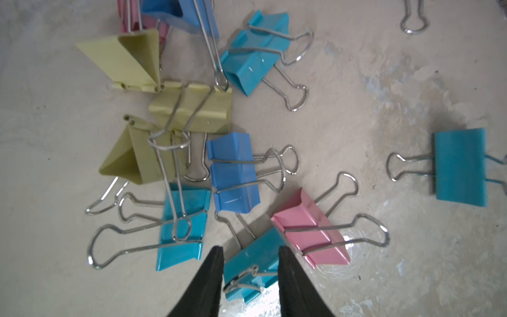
<question>A lid slides in horizontally and hides the teal binder clip at <460, 157> only after hiding the blue clip at <175, 254>. From which side of the image does it enter: left or right?</question>
<answer>Left.</answer>
<question>Drag the teal binder clip at <460, 157> horizontally toward the nearest side edge of the frame. Which of its sides is at the back, left or right?</question>
<answer>Left.</answer>
<question>If a gradient fades the image to black at its top edge, which of the blue clip at <175, 254> or the teal binder clip at <460, 157> would be dimmed more?</question>
<answer>The teal binder clip.</answer>
